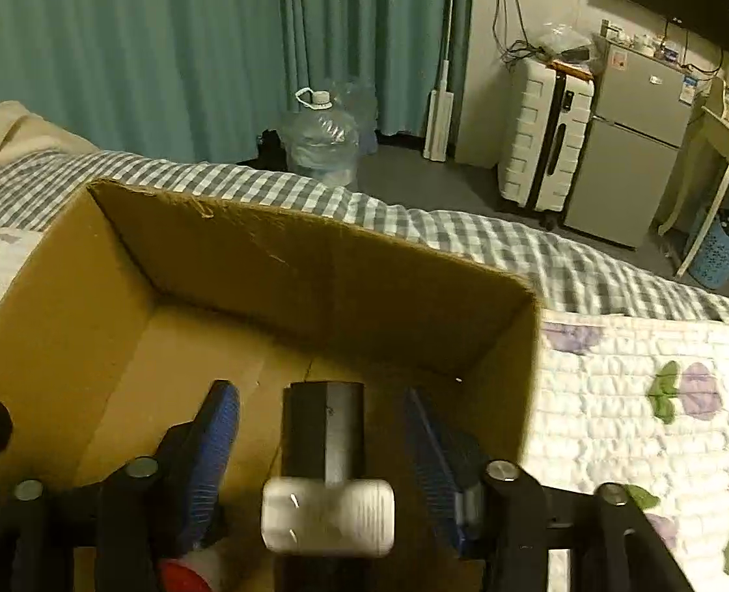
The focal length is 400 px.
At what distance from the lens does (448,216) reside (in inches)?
13.30

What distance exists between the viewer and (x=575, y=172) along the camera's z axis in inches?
52.81

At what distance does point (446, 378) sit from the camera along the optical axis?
0.747 feet

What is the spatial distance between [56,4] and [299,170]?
102.4cm

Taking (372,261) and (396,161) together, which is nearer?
(372,261)

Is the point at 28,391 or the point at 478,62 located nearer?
the point at 28,391

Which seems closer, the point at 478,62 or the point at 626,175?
the point at 626,175

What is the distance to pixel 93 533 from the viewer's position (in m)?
0.057

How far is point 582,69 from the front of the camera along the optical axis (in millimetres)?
1076

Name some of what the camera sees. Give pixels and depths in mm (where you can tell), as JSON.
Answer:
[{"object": "white charger", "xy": [328, 516], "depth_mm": 95}, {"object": "bed", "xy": [668, 391]}, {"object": "red-capped container", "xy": [187, 589], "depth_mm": 109}, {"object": "open cardboard box", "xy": [323, 267], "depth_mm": 172}]

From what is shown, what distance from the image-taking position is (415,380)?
0.227 m

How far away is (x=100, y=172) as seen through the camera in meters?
0.369

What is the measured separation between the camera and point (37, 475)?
15.0 cm

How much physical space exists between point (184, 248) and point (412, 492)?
0.172m

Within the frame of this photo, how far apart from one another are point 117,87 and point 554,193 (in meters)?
1.580

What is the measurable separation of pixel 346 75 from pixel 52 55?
54.90 inches

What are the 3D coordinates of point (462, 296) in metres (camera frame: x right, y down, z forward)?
(0.040, 0.000, 0.159)

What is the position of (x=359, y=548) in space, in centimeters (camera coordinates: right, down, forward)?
(0.0, 6.8, 9.3)
